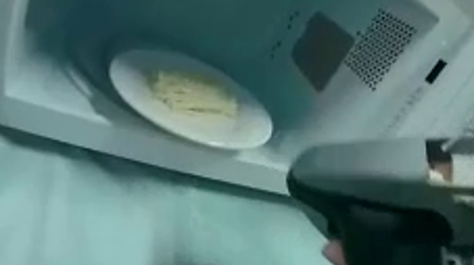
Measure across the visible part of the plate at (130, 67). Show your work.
Physical span ~ 15.7 cm
Edges: (112, 61), (267, 138)
Span in pixels = sqrt((267 - 112)**2 + (138 - 61)**2) = 173 px
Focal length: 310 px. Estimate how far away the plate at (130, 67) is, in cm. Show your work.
Depth = focal length * physical span / span in pixels = 310 * 15.7 / 173 = 28.1 cm
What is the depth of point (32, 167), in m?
0.202
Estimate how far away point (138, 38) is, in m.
0.361
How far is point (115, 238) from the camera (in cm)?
19.8
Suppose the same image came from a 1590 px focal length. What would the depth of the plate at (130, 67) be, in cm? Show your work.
Depth = focal length * physical span / span in pixels = 1590 * 15.7 / 173 = 144.3 cm
